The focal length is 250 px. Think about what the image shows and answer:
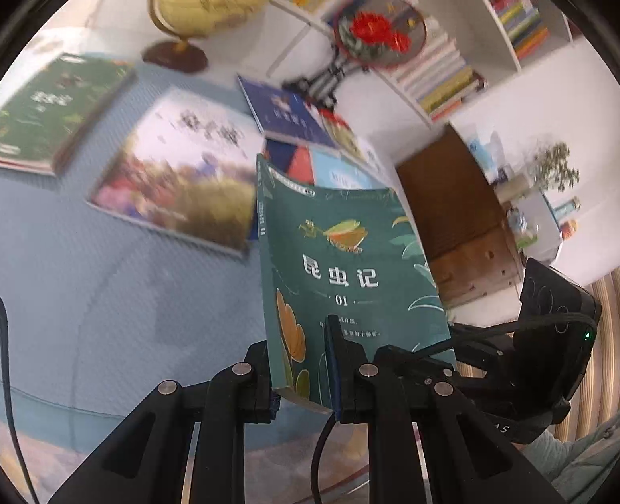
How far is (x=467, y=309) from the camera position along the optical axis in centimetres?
142.9

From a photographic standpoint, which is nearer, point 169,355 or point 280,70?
point 169,355

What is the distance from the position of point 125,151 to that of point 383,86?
23.39 inches

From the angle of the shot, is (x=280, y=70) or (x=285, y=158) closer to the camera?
(x=285, y=158)

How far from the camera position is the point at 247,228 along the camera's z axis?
250mm

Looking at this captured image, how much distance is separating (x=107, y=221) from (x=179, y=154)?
0.113m

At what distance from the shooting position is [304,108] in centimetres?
48.0

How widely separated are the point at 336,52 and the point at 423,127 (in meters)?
0.371

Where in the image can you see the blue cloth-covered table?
[89, 304]

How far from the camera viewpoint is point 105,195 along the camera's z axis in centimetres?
16.7

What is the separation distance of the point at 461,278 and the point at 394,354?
2.818 ft

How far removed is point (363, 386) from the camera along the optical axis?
0.249ft

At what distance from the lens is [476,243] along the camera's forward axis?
1.783ft

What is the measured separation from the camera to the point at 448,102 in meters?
0.567

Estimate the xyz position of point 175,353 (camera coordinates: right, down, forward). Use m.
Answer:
(-0.107, 0.080, 0.164)

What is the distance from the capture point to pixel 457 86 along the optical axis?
1.693 feet

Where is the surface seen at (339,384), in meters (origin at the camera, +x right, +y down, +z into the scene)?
(0.010, 0.047, 0.078)
